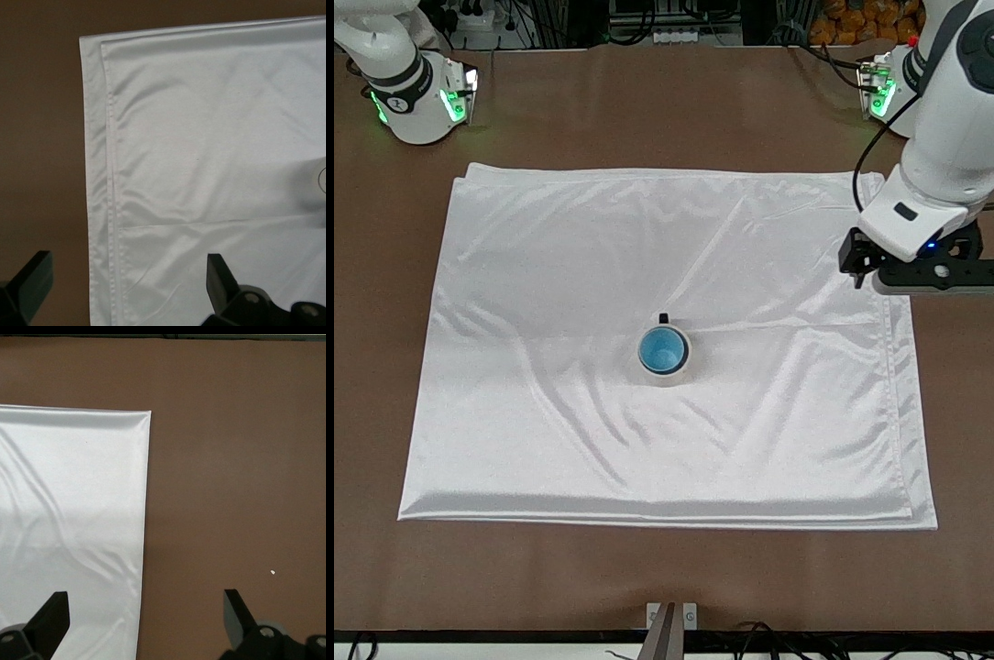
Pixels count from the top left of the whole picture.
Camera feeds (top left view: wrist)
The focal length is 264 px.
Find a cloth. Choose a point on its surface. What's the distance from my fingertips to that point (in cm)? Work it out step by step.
Where the fingertips would meet: pixel (130, 265), depth ~ 16.4 cm
Cloth: pixel (212, 136), depth ~ 48.7 cm
Ahead = object depth - fingertip depth = 48.7 - 16.4 = 32.3 cm
Right of the fingertips ~ 13.3 cm
Down from the fingertips ~ -11.7 cm
Distance = sqrt(ahead**2 + right**2 + down**2) = sqrt(32.3**2 + 13.3**2 + (-11.7)**2) = 36.8 cm
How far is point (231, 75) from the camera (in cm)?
47.8
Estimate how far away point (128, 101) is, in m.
0.501
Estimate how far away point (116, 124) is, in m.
0.506
